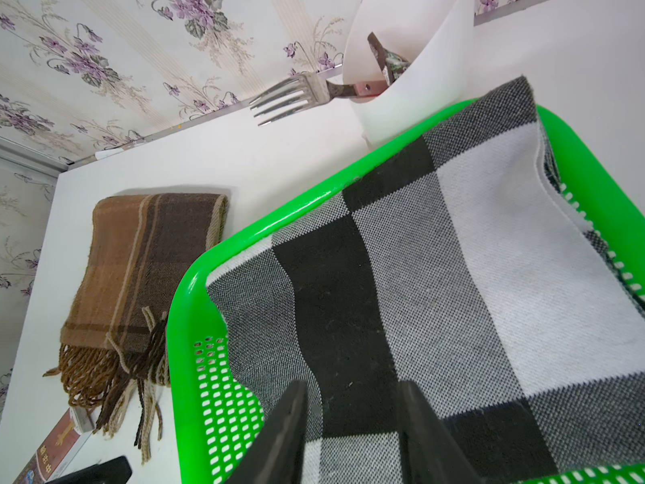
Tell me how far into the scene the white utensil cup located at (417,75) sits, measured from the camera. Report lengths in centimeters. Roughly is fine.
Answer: Around 18 cm.
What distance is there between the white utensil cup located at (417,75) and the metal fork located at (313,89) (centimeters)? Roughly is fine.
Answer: My estimate is 8 cm.
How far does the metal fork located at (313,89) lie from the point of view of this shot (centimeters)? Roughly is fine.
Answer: Approximately 21 cm.
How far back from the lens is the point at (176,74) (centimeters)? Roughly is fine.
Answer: 45 cm or so.
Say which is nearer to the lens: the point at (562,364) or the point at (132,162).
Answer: The point at (562,364) sits closer.
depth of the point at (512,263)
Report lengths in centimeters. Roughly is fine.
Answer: It's about 18 cm away.
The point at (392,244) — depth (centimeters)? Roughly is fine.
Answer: About 23 cm from the camera.
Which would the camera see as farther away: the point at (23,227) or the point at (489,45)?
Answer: The point at (23,227), it's more distant.
